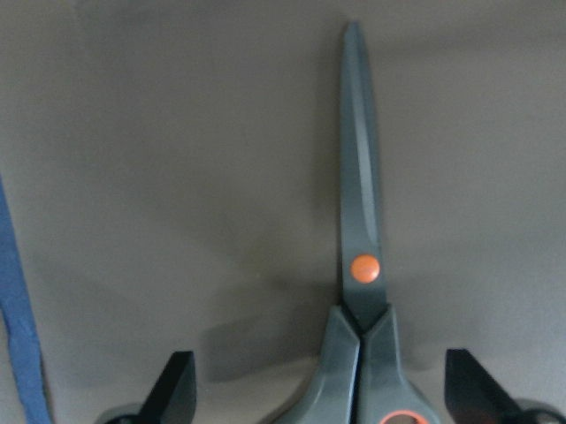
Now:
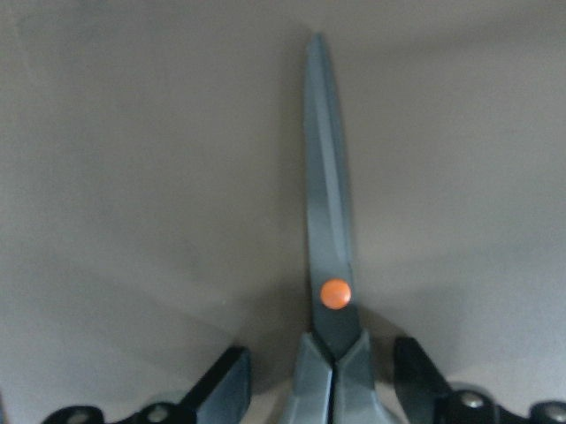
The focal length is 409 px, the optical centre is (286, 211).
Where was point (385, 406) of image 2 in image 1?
[409, 380]
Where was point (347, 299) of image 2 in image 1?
[375, 274]
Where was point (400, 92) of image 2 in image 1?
[429, 78]
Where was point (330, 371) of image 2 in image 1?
[358, 344]
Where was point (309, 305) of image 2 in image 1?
[340, 279]
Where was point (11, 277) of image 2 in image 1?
[60, 247]
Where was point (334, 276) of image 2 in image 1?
[364, 252]
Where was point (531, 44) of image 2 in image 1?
[553, 36]
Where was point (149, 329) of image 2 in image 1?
[188, 300]
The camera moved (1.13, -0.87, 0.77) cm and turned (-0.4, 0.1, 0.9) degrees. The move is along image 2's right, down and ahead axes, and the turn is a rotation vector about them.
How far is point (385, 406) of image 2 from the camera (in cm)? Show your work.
Same point in image 1: (409, 380)
Lens distortion: small
Without the rotation = (409, 380) rotated by (0.4, -0.1, -0.9) degrees = (410, 375)
Shift in y = 375 - 406 = -31 px
Pixels from centre = 375 - 211 = 164 px
Depth = (focal length * move down - pixels from centre * move ahead) / shift = (409 * (-0.87) - 164 * 0.77) / (-31) = (-355.83 - 126.28) / (-31) = -482.11 / (-31) = 15.6 cm
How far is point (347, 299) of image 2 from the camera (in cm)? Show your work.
Same point in image 1: (375, 274)
Lens distortion: small
Without the rotation = (375, 274) rotated by (0.4, -0.1, -0.9) degrees = (375, 270)
Shift in y = 270 - 299 = -29 px
Pixels from centre = 270 - 211 = 59 px
Depth = (focal length * move down - pixels from centre * move ahead) / shift = (409 * (-0.87) - 59 * 0.77) / (-29) = (-355.83 - 45.43) / (-29) = -401.26 / (-29) = 13.8 cm
